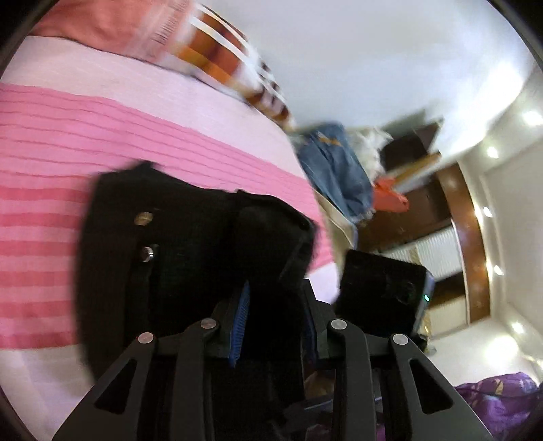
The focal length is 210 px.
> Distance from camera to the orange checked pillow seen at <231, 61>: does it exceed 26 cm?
yes
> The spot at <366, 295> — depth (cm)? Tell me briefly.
I'd estimate 15.2 cm.
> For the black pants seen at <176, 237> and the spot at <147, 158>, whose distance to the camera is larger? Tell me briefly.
That's the spot at <147, 158>.
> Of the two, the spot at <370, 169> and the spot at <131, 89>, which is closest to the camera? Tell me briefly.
The spot at <131, 89> sits closer.
